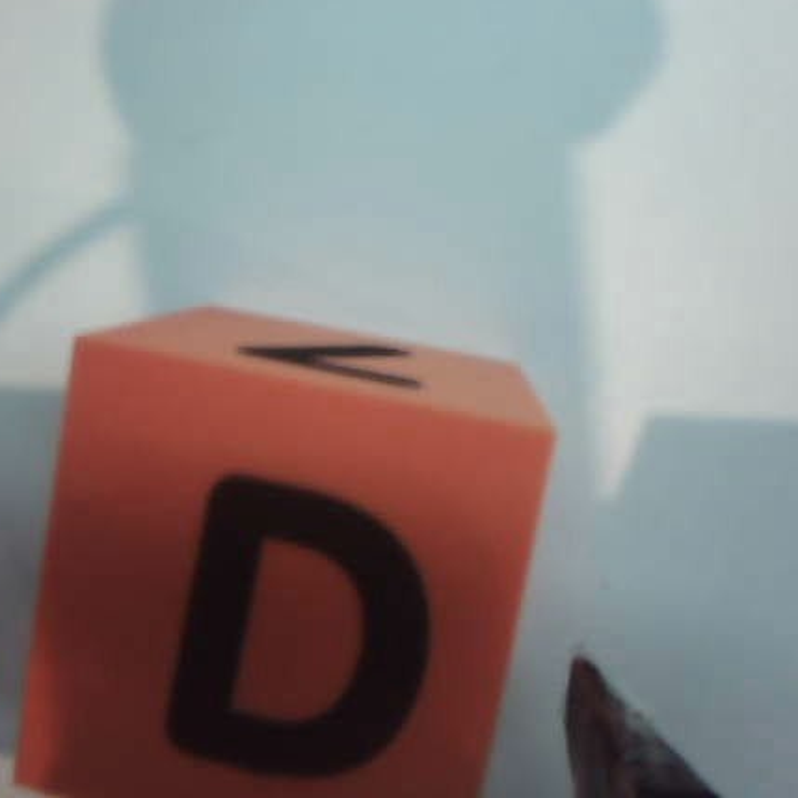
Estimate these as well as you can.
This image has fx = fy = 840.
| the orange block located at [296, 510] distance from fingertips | 2.3 centimeters |
